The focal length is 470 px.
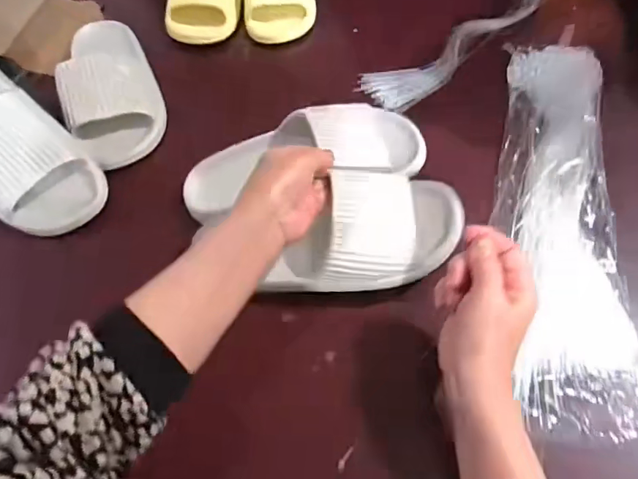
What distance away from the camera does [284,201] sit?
381 mm

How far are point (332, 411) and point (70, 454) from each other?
0.32 m

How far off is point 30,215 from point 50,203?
0.92 inches

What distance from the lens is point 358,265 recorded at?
43.7 centimetres

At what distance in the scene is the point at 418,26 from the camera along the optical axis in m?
0.72

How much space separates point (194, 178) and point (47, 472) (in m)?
0.32

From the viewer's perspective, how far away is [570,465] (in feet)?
3.25

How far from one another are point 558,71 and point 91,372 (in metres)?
0.60

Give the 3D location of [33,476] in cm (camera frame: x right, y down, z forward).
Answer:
(-15.5, 12.8, 28.3)

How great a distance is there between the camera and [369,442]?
54.8cm

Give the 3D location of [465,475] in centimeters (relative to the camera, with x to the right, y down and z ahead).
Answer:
(10.7, 16.8, 34.8)

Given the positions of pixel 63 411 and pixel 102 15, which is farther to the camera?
pixel 102 15

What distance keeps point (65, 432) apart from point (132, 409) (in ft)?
0.12

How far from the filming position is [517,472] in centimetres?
32.1

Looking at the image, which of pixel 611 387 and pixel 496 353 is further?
pixel 611 387

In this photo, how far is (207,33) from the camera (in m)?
0.70

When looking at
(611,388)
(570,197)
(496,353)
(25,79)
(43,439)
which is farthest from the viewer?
(25,79)

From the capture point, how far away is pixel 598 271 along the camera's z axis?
0.45m

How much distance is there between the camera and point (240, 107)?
640 mm

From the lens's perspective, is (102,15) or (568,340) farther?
(102,15)

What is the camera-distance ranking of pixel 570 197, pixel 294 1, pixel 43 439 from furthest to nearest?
pixel 294 1, pixel 570 197, pixel 43 439

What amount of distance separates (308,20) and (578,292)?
1.776 ft

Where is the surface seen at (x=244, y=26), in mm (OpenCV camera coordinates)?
(-113, -327, 714)
